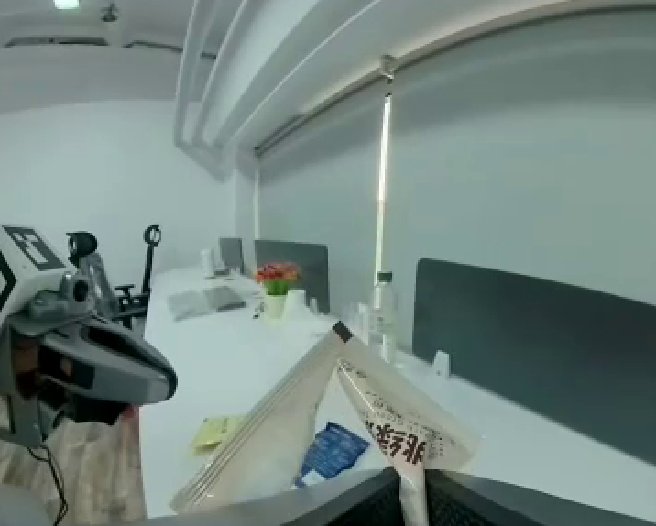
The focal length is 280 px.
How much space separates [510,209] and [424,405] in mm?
758

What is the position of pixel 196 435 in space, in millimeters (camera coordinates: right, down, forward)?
(-229, 258, 398)

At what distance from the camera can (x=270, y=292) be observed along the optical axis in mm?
1035

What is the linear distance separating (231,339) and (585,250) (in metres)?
0.98

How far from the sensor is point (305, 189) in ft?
5.93

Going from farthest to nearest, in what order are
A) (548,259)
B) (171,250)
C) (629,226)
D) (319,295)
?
(171,250) → (319,295) → (548,259) → (629,226)

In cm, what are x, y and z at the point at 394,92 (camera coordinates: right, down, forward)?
(23.1, -70.9, 109.4)

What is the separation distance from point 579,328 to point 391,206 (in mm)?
885

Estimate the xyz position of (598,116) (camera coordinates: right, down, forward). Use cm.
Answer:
(58.7, -40.3, 45.4)

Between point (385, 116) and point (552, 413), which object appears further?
point (385, 116)

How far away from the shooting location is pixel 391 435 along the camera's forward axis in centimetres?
9.4

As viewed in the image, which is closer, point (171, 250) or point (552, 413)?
point (552, 413)

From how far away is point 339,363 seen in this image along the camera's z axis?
117mm

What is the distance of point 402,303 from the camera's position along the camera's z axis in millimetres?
1060

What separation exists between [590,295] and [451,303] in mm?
263

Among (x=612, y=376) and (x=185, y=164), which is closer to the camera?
(x=612, y=376)

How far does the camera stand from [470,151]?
78.8 centimetres

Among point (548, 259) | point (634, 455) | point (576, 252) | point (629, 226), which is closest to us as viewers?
point (634, 455)

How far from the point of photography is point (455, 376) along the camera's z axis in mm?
505

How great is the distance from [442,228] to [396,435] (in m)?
0.88

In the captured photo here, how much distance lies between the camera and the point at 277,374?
0.59 m

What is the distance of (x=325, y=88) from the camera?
1.49 meters

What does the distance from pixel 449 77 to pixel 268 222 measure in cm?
183.9
